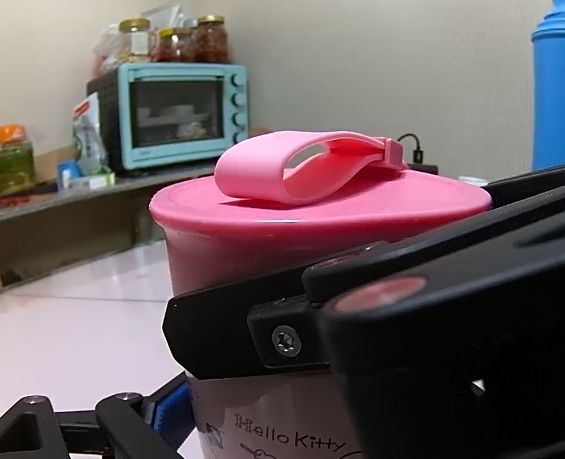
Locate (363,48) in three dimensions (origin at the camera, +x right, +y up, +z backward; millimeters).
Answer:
(203, 483, -1042)

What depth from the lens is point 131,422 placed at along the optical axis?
84 mm

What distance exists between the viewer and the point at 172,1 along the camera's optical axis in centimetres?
127.9

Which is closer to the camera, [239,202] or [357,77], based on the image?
[239,202]

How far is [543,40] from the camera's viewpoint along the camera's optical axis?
1.271 ft

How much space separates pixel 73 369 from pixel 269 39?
1.171m

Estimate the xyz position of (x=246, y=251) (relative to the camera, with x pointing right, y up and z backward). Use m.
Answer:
(-0.006, -0.004, -0.075)

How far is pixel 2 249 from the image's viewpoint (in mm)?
988

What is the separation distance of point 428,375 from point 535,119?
0.509 m

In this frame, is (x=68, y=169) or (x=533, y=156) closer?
(x=533, y=156)

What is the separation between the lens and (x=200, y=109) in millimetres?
1236

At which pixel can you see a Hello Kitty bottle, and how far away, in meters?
(275, 441), 0.088 meters

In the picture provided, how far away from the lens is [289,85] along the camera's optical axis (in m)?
1.217

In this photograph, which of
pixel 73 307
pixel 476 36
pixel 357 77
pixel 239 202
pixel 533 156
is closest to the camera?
pixel 239 202

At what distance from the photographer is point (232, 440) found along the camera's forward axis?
0.305 feet

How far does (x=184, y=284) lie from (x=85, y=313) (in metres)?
0.345

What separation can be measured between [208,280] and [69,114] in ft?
4.209

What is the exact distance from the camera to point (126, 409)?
8.9 centimetres

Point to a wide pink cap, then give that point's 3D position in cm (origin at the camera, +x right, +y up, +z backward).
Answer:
(314,219), at (0.5, 0.2, -7.1)
